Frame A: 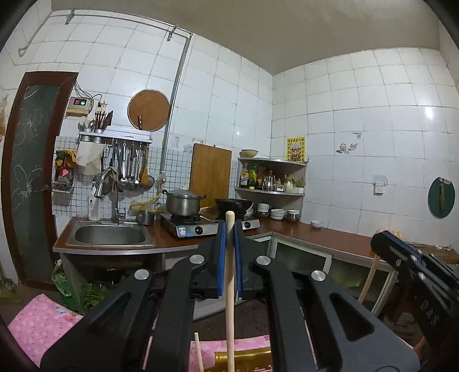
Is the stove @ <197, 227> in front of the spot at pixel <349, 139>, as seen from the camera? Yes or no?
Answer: yes
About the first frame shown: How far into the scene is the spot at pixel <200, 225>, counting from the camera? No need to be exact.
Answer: 109 centimetres
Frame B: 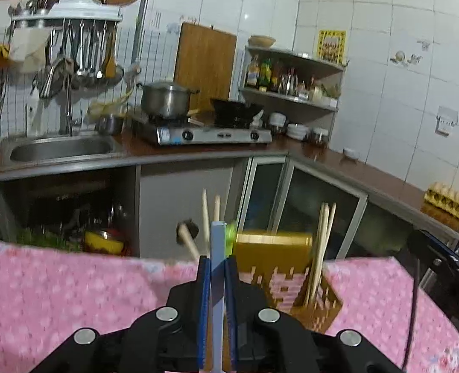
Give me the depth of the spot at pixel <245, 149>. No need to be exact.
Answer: 136 centimetres
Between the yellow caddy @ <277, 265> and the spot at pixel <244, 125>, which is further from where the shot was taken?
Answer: the spot at pixel <244, 125>
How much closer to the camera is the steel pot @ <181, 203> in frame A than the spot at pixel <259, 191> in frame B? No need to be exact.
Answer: 38 centimetres
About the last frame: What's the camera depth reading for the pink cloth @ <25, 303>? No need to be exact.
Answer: 28 centimetres
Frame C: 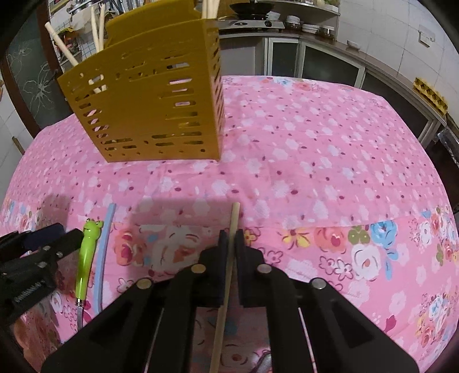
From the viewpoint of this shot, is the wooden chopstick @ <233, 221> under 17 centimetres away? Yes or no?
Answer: yes
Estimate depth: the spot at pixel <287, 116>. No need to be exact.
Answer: 21 centimetres
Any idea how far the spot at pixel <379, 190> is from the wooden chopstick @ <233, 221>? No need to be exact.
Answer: 17 centimetres
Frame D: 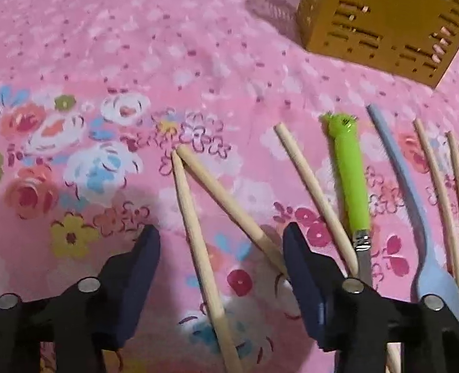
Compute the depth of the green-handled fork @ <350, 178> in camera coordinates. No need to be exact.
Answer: 15 centimetres
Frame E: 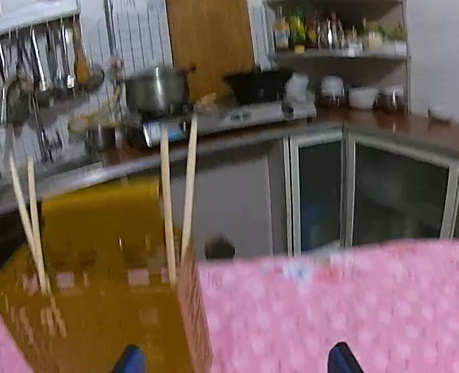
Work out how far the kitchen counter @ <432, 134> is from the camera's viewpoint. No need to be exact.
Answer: 115 centimetres
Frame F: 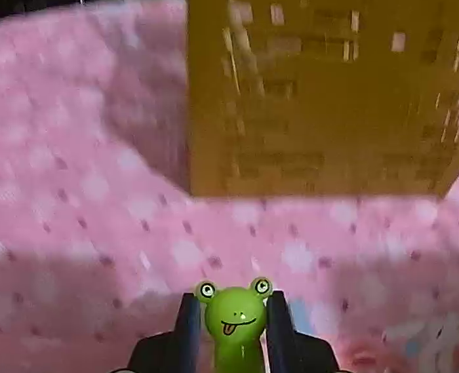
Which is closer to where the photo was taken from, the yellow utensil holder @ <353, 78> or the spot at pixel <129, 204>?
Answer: the yellow utensil holder @ <353, 78>
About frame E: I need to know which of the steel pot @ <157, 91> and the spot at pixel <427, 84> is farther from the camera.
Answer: the spot at pixel <427, 84>
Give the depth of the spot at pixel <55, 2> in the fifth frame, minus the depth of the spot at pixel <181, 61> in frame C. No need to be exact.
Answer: 116 centimetres
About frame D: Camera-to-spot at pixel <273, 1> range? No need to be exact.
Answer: 27 centimetres
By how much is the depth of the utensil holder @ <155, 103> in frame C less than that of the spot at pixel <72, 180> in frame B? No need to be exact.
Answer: 78 centimetres
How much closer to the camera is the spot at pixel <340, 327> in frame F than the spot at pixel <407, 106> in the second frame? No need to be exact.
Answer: 124 centimetres
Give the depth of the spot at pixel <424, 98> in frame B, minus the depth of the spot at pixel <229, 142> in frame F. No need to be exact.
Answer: 113 centimetres
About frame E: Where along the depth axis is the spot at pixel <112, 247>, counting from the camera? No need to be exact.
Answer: 27 centimetres
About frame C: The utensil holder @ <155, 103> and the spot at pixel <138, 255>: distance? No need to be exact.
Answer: 12 centimetres
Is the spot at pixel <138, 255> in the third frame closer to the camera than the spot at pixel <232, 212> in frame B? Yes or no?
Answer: yes
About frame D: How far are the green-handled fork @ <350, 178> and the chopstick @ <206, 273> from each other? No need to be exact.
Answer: 9 centimetres
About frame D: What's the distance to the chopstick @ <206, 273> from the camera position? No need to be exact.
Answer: 12 centimetres
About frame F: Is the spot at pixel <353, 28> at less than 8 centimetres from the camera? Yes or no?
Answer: no
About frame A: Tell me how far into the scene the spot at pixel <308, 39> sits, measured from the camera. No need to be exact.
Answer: 131 centimetres
